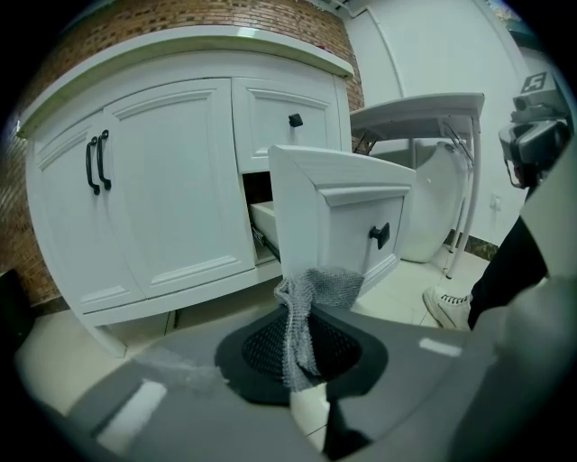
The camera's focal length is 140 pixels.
The 3D distance between the cloth at [302, 317] and pixel [295, 176] comes to 10.9 cm.
Between the cloth at [302, 317] and pixel [373, 139], the one that lies farther from the camera is pixel [373, 139].
The camera sees pixel [295, 176] at a depth of 10.8 cm.
Measured from the camera, the farther of pixel [228, 312] and pixel [222, 115] is pixel [228, 312].
The z-distance from the camera to pixel [194, 182] is 22.5 cm.
The range from the camera to pixel [219, 294] is 30.2 cm.
